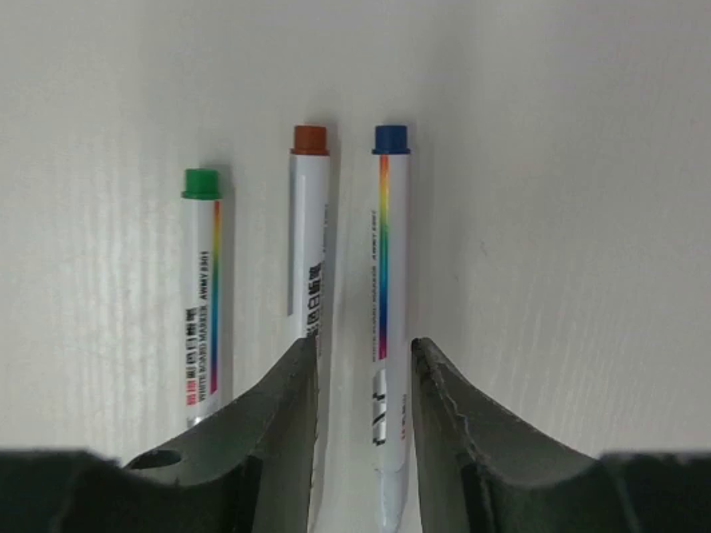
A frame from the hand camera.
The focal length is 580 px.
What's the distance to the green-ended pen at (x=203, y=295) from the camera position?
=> roughly 16.3 centimeters
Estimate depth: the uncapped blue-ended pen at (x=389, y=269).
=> roughly 16.1 centimeters
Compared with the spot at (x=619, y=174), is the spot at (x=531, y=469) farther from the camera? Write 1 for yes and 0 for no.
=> 0
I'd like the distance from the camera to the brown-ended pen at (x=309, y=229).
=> roughly 16.0 centimeters
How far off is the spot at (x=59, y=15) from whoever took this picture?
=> roughly 15.7 centimeters
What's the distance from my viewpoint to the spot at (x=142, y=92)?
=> roughly 16.1 centimeters
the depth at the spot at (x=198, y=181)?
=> roughly 15.7 centimeters
